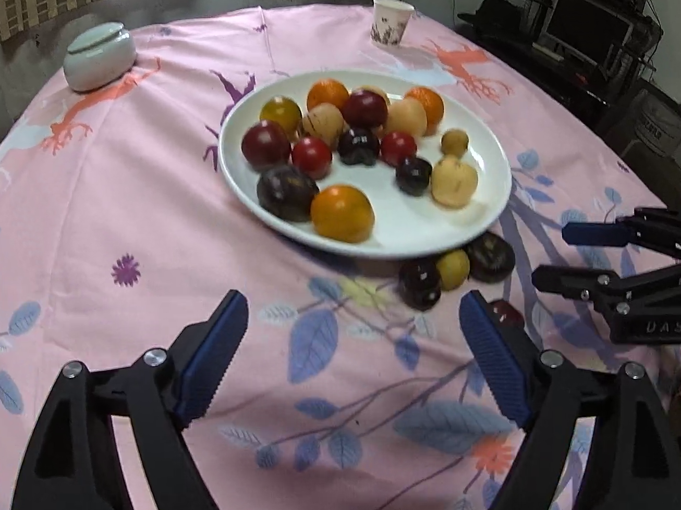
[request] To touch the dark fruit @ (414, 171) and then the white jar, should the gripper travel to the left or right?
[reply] left
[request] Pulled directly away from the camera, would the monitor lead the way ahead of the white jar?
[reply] yes
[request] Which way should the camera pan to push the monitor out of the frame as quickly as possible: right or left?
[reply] left
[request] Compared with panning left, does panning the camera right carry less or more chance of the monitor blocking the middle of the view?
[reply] more
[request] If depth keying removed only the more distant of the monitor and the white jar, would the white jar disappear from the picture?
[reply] no
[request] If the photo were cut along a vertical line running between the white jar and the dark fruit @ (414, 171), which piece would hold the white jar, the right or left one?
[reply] left
